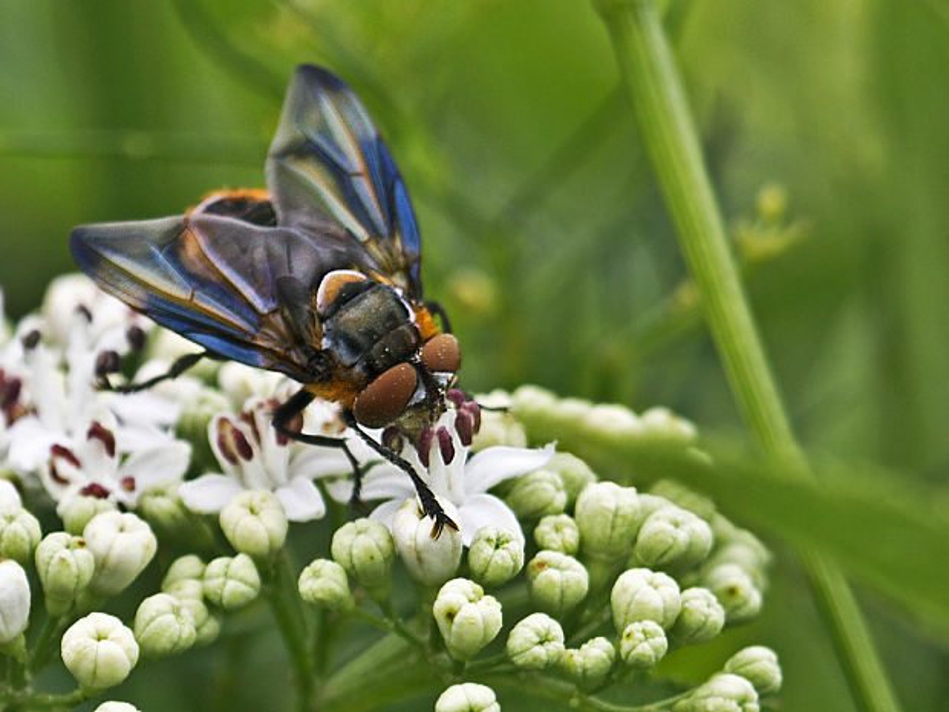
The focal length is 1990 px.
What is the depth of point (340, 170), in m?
0.06
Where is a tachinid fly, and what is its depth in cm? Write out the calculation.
Location: (300, 276)
Edge pixels: (213, 193), (452, 524)
Size in pixels = sqrt((452 - 213)^2 + (524 - 193)^2) = 408 px
Real size: about 1.1 cm
Distance = focal length * real size / size in pixels = 1990 * 1.1 / 408 = 5.4 cm
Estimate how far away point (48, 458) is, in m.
0.05
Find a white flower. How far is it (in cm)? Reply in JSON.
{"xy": [456, 480], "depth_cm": 5.2}
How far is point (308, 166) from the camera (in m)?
0.06
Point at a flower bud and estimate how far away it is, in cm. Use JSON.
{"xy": [426, 547], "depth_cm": 5.0}
